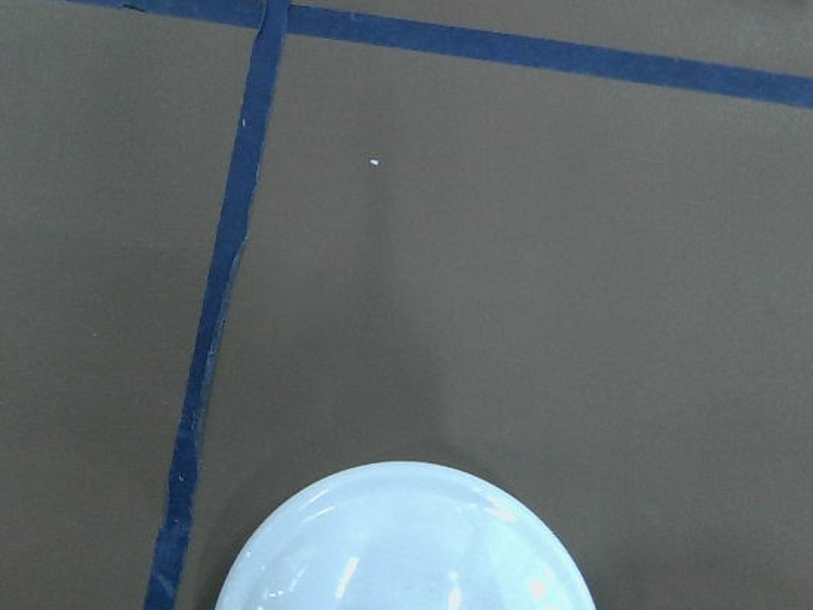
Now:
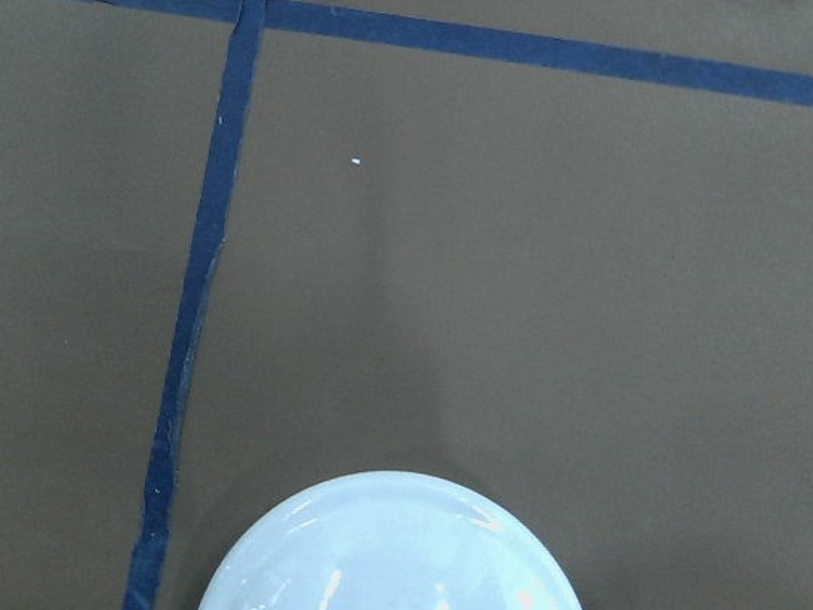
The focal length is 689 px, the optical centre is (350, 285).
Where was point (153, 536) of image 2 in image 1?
[177, 523]
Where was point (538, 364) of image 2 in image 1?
[550, 360]
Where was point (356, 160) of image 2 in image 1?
[374, 161]
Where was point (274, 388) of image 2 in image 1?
[294, 381]
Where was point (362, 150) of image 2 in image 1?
[380, 151]
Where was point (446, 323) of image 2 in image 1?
[461, 320]
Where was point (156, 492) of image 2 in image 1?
[180, 480]
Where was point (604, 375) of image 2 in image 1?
[615, 371]
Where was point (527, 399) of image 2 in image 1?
[540, 393]
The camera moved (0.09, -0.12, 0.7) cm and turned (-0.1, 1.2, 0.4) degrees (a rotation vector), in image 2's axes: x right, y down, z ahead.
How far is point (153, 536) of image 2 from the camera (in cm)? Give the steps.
Same point in image 1: (177, 523)
Lens distortion: small
With the camera's turn undone = (177, 523) rotated by (0.1, -1.2, -0.4) degrees = (163, 524)
Parallax in y = 524 - 536 = -12 px
Pixels from centre = 524 - 285 = 239 px
Depth = (focal length * move down - pixels from centre * move ahead) / parallax = (689 * (-0.12) - 239 * 0.7) / (-12) = (-82.68 - 167.3) / (-12) = -249.98 / (-12) = 20.8 cm
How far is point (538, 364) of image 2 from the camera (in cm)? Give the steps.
Same point in image 1: (550, 360)
Lens distortion: small
With the camera's turn undone = (550, 360) rotated by (0.1, -1.2, -0.4) degrees = (535, 357)
Parallax in y = 357 - 364 = -7 px, too small to triangulate
Depth by eye ~ 20.2 cm
